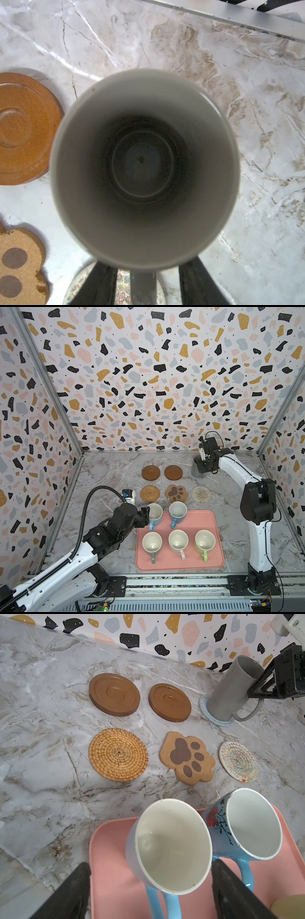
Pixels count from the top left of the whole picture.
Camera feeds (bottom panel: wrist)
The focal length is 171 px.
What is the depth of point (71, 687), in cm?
34.8
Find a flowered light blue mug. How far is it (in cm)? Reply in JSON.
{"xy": [250, 822], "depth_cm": 24.4}
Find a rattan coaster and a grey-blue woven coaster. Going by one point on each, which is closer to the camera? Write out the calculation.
Rattan coaster: at (117, 753), depth ≈ 30.8 cm
Grey-blue woven coaster: at (203, 711), depth ≈ 44.1 cm
Depths: 30.8 < 44.1
Closer: rattan coaster
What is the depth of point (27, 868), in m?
0.207
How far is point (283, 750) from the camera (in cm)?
48.4
